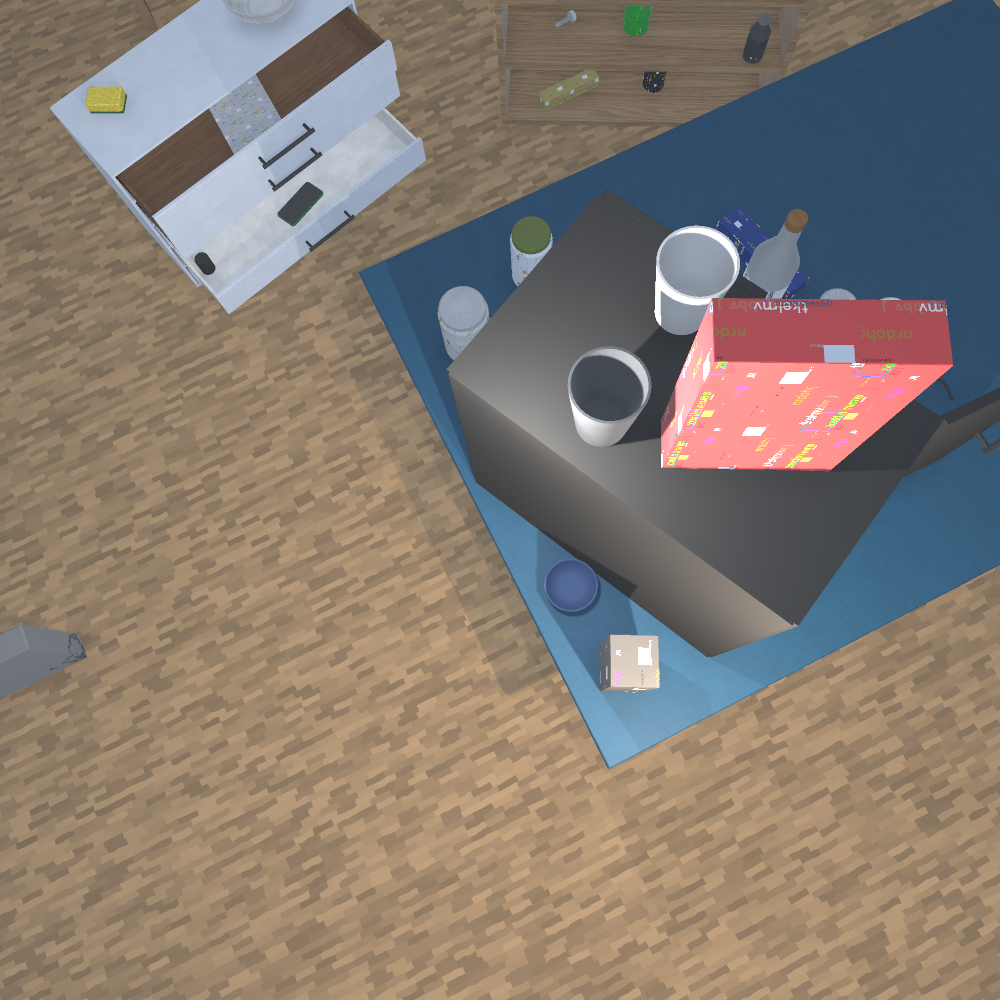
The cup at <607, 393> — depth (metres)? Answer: Close to 0.96m.
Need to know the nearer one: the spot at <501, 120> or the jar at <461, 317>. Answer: The jar at <461, 317> is closer.
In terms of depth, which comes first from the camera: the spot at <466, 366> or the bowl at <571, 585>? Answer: I'd say the spot at <466, 366>.
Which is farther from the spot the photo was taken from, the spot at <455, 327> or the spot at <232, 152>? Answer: I'd go with the spot at <232, 152>.
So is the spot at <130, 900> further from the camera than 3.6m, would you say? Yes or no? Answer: no
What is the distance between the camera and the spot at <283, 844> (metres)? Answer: Approximately 2.07m.
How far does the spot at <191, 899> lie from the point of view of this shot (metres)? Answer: Approximately 2.04m.
